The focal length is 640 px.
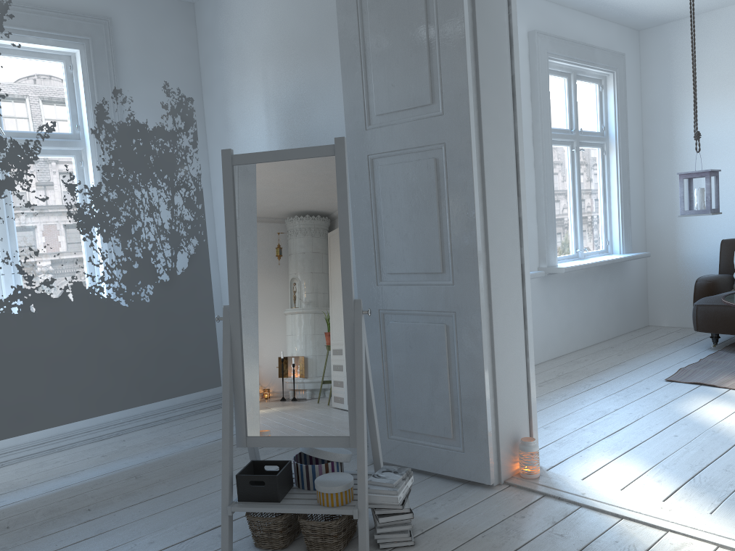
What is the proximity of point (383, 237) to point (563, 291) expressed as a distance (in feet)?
9.06

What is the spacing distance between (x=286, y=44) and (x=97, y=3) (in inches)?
49.0

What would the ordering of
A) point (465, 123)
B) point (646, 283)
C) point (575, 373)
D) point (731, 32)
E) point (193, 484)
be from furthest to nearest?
point (646, 283), point (731, 32), point (575, 373), point (193, 484), point (465, 123)

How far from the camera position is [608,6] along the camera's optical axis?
5297 millimetres

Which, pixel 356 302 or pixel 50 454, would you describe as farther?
pixel 50 454

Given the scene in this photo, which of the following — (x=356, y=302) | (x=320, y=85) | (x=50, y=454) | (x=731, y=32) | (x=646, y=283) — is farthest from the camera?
(x=646, y=283)

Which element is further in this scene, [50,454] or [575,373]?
[575,373]

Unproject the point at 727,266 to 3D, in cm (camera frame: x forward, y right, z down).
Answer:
(547, 306, -8)

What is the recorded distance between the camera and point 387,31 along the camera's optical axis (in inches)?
111

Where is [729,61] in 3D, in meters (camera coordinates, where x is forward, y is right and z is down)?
(5.56, 3.11, -1.84)

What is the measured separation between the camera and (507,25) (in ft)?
9.24

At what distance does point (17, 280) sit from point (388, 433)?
2.32m

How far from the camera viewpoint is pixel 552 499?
2.61m

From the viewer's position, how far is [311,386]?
2.39 meters

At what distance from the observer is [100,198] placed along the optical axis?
3.39m

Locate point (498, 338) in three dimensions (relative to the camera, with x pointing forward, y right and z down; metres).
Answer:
(2.77, 0.57, 0.27)

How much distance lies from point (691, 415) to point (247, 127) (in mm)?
3070

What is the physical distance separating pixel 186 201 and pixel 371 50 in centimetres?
146

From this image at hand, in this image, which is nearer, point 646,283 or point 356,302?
point 356,302

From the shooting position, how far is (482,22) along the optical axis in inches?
105

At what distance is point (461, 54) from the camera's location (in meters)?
2.62

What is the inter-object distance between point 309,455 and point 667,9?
500 cm

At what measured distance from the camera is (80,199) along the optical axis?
3.92 meters
